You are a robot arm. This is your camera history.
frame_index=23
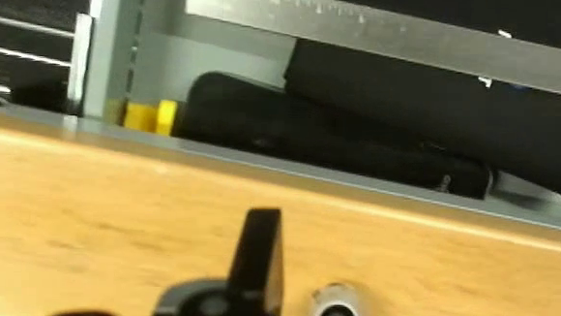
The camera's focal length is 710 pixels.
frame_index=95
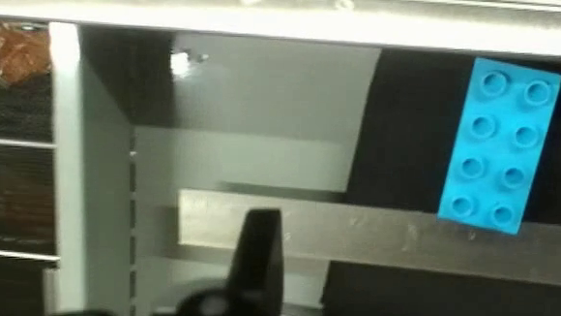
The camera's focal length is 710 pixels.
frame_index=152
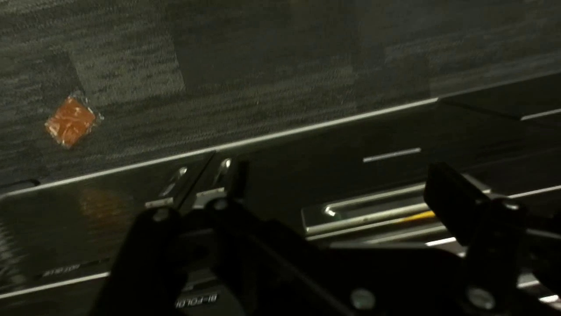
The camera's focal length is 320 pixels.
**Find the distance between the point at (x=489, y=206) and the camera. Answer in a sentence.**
The point at (x=489, y=206) lies at roughly 4.6 in from the camera.

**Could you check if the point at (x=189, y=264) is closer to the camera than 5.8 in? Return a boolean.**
true

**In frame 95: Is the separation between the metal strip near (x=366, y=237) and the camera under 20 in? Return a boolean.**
true

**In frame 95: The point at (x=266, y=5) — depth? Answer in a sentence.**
The z-distance from the camera to the point at (x=266, y=5) is 10.2 in.

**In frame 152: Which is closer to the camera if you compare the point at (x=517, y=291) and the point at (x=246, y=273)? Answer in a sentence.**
Of the point at (x=517, y=291) and the point at (x=246, y=273), the camera is closer to the point at (x=517, y=291).

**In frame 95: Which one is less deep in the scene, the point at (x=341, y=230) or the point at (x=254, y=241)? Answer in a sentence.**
Of the point at (x=341, y=230) and the point at (x=254, y=241), the camera is closer to the point at (x=254, y=241).

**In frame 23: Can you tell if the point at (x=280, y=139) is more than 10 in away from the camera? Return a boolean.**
true

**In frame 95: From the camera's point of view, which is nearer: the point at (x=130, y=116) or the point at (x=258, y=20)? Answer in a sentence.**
Out of the point at (x=130, y=116) and the point at (x=258, y=20), closest to the camera is the point at (x=258, y=20).

